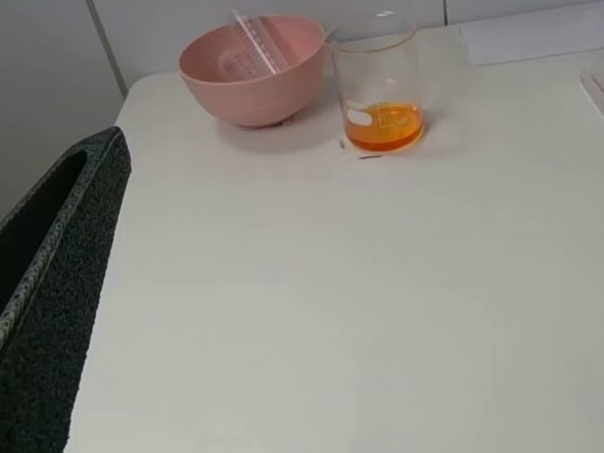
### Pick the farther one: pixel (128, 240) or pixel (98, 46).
Pixel (98, 46)

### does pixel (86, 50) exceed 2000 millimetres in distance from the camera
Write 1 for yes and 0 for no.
0

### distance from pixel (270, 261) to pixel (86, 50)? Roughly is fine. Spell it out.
Four hundred forty millimetres

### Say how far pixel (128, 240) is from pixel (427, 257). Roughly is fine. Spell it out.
Two hundred fifty-four millimetres

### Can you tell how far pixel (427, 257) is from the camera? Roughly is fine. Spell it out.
Four hundred eighty-seven millimetres

